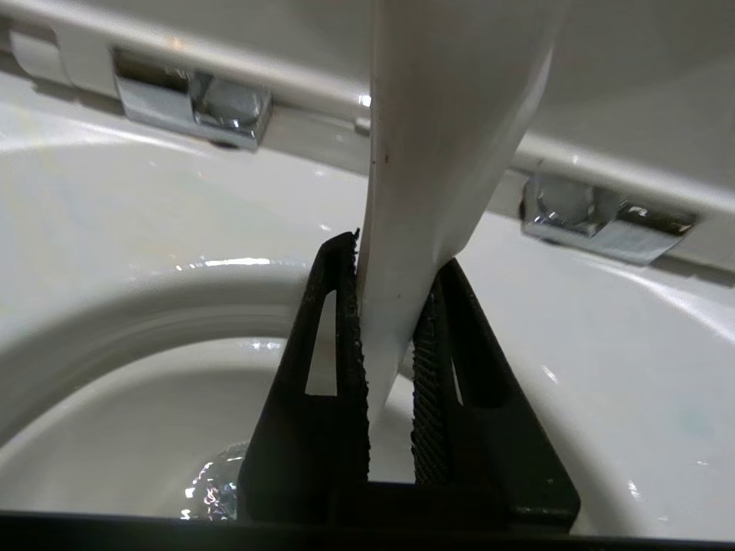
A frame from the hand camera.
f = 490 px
In the real scene, pixel (27,459) and pixel (72,143) are separated by 139 millimeters, point to point.
In the real scene, pixel (726,491) and pixel (648,124) are separated by 135 millimeters, point to point.
In the real scene, pixel (607,132) and pixel (21,282) are separated by 213 millimeters, point to point.
In camera coordinates, pixel (21,282) has a depth of 166 millimeters.
Pixel (648,124) is at a depth of 170 millimeters.
Relative to the camera, pixel (124,355) is deeper than pixel (607,132) by 31 millimeters.
Looking through the camera, pixel (726,491) is about 185 millimeters away.
In camera coordinates, pixel (72,143) has a depth of 192 millimeters.
